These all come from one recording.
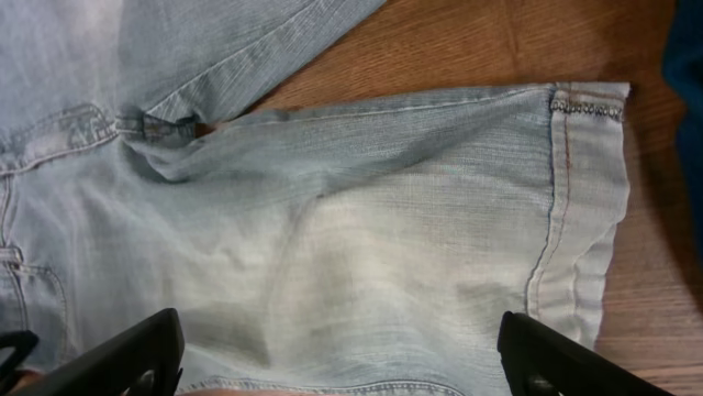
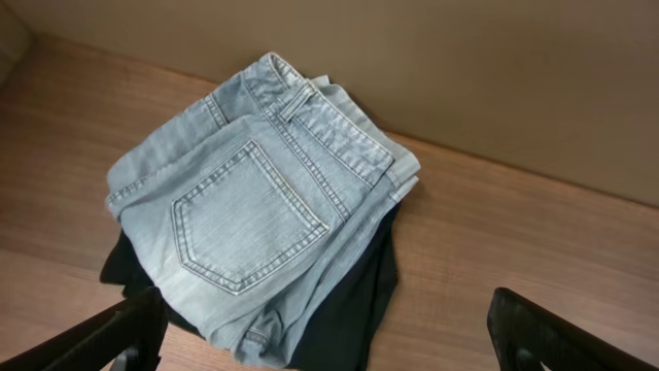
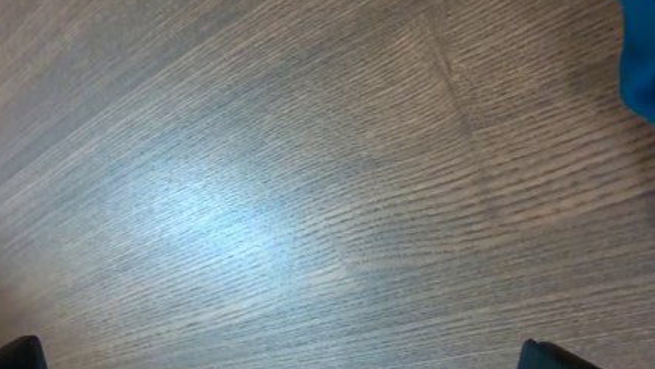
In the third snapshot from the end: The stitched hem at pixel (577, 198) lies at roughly 19 centimeters from the camera.
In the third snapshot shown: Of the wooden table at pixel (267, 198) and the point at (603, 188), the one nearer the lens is the point at (603, 188).
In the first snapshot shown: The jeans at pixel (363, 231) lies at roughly 23 centimeters from the camera.
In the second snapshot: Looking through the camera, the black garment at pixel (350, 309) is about 34 centimeters away.
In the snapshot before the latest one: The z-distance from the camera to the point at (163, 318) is 9 centimeters.
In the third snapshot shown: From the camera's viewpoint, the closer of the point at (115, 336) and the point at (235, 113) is the point at (235, 113).
